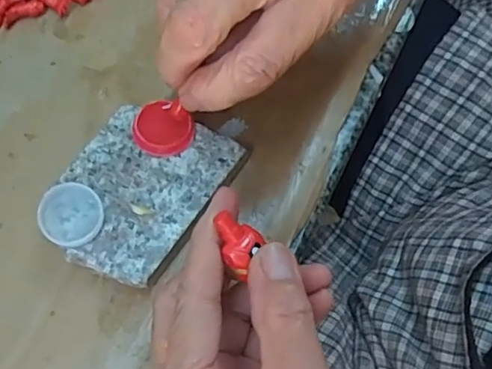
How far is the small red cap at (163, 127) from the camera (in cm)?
24.3
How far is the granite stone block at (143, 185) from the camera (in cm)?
24.6
